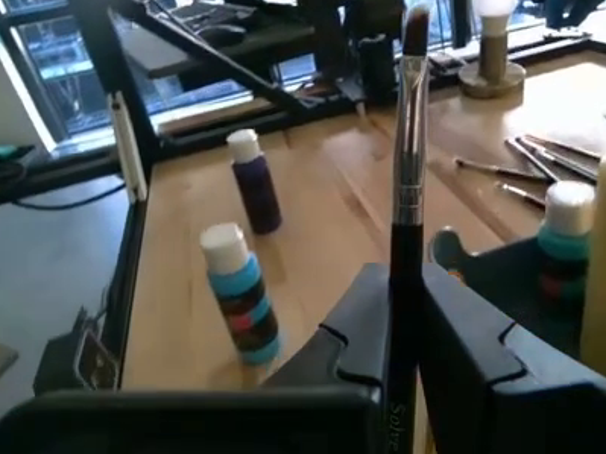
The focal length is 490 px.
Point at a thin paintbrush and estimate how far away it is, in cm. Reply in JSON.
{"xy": [406, 281], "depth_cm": 9.6}
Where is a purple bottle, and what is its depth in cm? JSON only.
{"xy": [251, 167], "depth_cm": 45.7}
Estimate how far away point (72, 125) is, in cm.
346.9
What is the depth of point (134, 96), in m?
0.648
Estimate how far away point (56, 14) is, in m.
3.174
